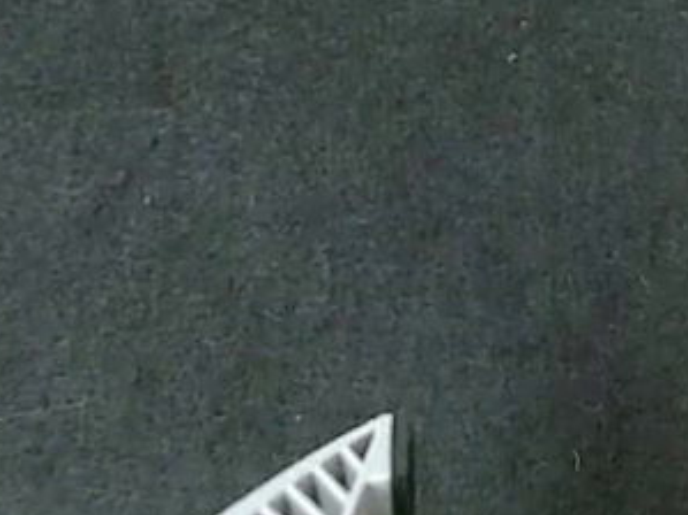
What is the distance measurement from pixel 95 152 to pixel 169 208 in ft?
0.059

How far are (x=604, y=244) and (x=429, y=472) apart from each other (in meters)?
0.048

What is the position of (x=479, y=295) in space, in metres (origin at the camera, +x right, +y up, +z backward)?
(0.023, -0.006, -0.176)

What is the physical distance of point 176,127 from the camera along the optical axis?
0.195 m

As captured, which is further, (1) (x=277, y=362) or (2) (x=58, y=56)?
(2) (x=58, y=56)

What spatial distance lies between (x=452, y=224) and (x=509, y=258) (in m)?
0.012

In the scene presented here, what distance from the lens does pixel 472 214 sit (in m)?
0.181

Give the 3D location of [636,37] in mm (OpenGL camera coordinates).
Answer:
(53, 40, -186)

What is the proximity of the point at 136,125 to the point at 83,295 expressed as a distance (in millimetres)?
33

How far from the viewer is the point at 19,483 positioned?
0.587 ft

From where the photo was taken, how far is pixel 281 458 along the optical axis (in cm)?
17.3

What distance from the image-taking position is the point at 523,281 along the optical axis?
0.175 m

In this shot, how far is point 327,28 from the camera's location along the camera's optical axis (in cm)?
19.7

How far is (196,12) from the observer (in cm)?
20.2

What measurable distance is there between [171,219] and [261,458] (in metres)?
0.046

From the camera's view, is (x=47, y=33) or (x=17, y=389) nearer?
(x=17, y=389)

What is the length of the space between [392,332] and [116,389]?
0.047m

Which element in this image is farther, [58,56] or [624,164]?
[58,56]

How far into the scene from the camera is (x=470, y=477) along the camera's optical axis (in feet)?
0.547

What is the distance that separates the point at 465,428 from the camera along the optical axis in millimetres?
169

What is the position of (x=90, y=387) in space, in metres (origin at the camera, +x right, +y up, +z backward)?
(-0.042, -0.022, -0.182)
